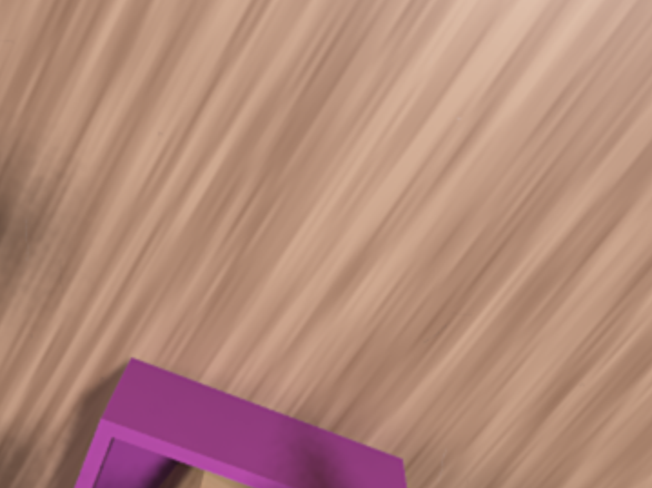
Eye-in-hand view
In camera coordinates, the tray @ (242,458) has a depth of 24 cm.
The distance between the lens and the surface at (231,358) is 26 cm.
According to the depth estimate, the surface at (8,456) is 28 cm from the camera.
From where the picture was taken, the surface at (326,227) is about 24 cm away.
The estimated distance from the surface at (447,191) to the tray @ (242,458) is 11 cm.
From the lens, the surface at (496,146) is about 23 cm away.
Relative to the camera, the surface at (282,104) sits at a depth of 23 cm.
